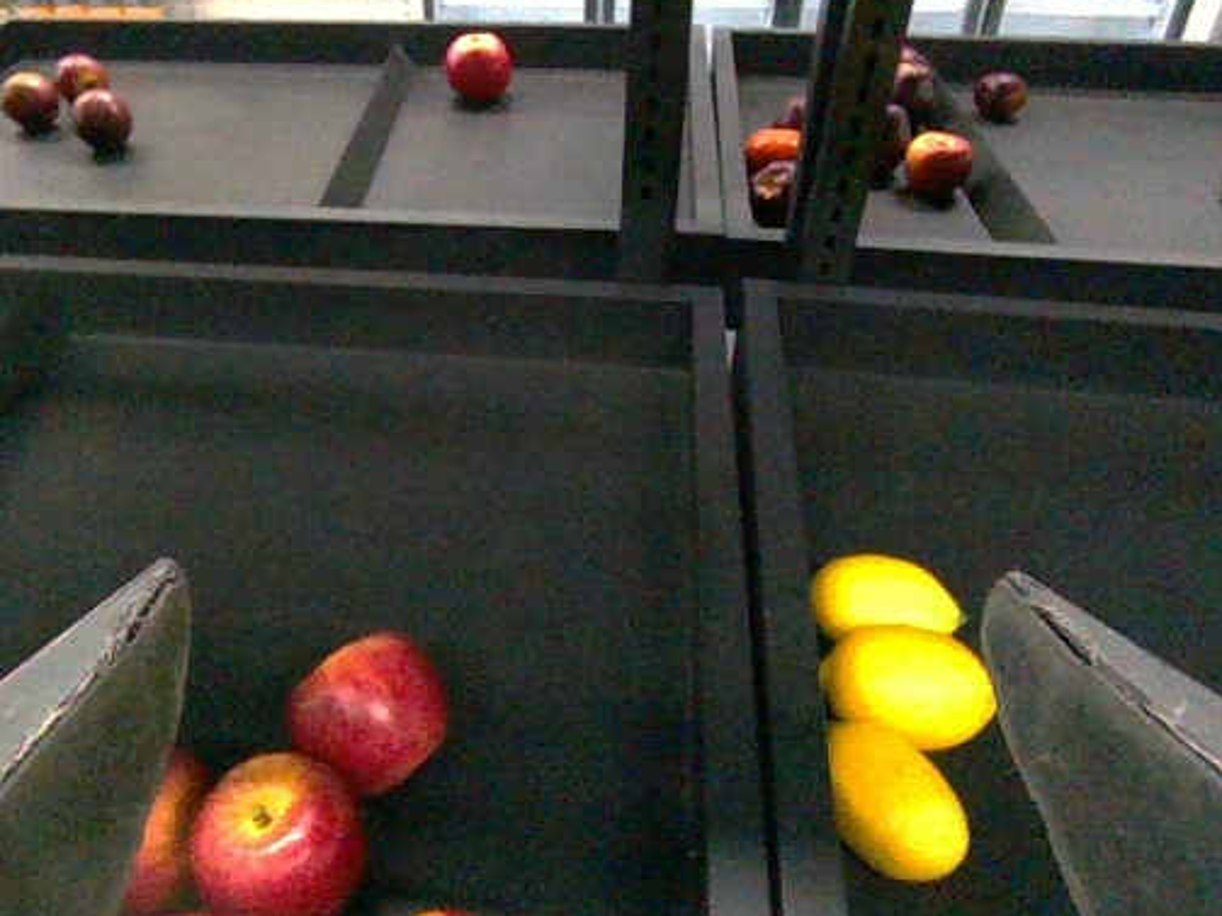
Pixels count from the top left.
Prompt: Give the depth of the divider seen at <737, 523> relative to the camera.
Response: Approximately 61.2 cm.

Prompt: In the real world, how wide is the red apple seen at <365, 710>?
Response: Approximately 7.7 cm.

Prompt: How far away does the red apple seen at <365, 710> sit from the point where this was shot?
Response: Maybe 49.2 cm.

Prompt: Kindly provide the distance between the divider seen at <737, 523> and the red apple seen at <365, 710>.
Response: My estimate is 26.1 cm.

